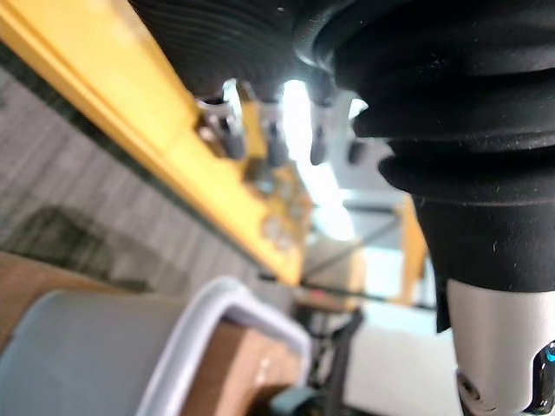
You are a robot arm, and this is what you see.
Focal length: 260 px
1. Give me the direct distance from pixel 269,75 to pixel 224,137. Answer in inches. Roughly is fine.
2 inches or so.
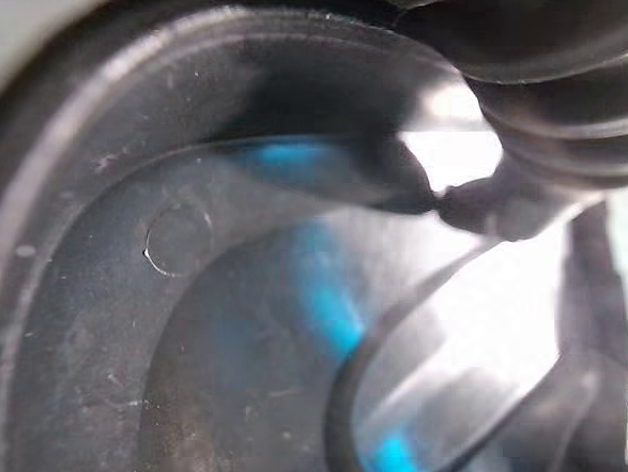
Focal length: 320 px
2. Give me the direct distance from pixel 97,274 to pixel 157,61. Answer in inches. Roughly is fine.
2 inches or so.
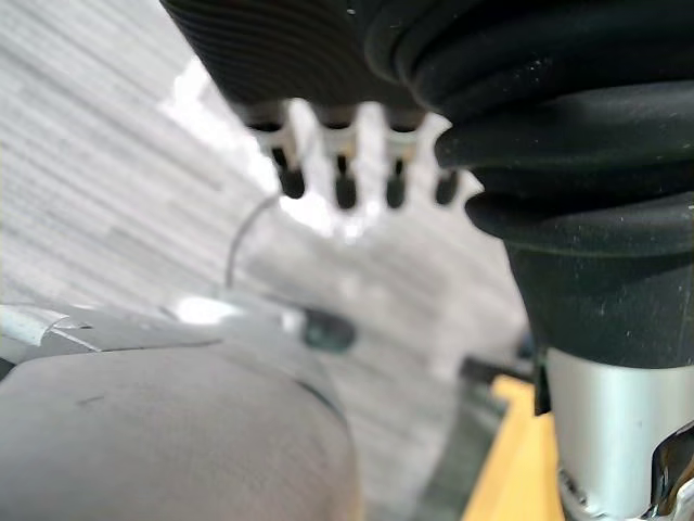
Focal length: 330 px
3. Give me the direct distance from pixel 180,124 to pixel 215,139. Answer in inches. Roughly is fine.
2 inches or so.
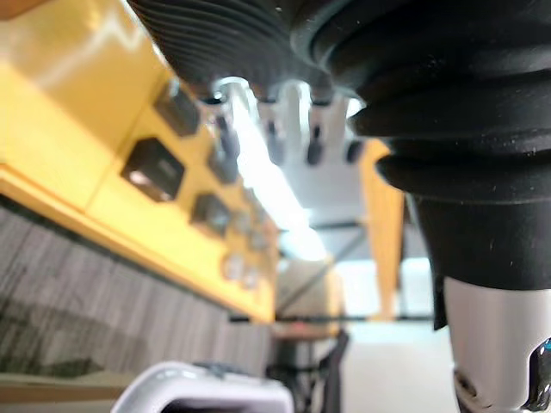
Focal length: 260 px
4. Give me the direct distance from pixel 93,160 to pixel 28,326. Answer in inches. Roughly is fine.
14 inches or so.
